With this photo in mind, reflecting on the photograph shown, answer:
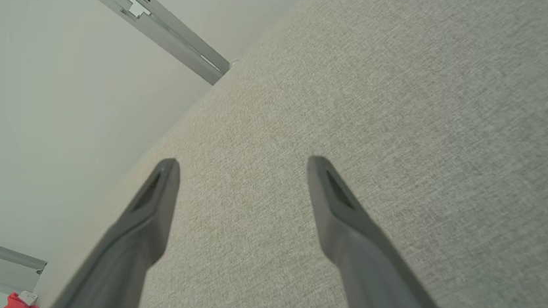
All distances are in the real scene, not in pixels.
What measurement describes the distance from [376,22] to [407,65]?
0.061 metres

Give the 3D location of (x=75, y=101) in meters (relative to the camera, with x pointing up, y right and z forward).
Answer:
(0.127, -0.480, 0.727)

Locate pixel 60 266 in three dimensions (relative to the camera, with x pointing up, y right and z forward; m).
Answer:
(-0.196, -0.367, 0.521)

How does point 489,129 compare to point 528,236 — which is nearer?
point 528,236

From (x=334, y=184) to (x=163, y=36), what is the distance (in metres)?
0.686

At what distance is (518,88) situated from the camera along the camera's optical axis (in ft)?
0.544

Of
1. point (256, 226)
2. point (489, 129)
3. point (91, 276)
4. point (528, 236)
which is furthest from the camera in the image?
point (256, 226)

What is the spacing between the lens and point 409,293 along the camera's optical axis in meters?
0.066

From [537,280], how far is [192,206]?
240mm

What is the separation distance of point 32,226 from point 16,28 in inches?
26.71

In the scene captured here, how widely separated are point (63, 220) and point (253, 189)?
1004mm

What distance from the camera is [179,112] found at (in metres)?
0.809

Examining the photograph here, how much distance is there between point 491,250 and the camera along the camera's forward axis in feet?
0.475

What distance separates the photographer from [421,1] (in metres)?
0.235

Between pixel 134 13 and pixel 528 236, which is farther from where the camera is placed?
pixel 134 13

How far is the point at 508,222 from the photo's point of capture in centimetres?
14.5

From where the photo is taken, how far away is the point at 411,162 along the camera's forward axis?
0.183 metres

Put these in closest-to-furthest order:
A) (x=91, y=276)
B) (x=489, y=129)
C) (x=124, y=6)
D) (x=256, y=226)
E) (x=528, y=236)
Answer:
(x=91, y=276), (x=528, y=236), (x=489, y=129), (x=256, y=226), (x=124, y=6)

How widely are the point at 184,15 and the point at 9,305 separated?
625 millimetres

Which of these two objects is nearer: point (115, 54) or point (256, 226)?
point (256, 226)

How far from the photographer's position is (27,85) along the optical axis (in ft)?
2.215

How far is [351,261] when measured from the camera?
7.8 centimetres

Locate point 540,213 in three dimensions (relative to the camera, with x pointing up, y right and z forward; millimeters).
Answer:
(-23, 104, 140)
